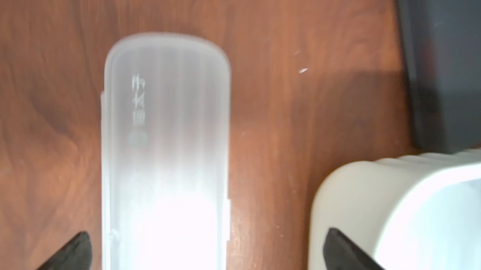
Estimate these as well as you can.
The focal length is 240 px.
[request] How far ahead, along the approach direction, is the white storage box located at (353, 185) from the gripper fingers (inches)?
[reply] Approximately 2.1 in.
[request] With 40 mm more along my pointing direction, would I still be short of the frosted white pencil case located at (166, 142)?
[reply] Yes
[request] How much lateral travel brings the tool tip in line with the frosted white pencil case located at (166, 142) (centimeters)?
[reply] For the frosted white pencil case located at (166, 142): 2.9 cm to the left.
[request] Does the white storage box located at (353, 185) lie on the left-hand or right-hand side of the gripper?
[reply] Right.
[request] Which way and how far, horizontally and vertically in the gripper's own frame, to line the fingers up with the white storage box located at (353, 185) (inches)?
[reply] The sideways and vertical offset from the gripper's axis to the white storage box located at (353, 185) is 3.7 in to the right and 1.1 in down.
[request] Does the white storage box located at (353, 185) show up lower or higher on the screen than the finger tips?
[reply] The white storage box located at (353, 185) is higher in the image.
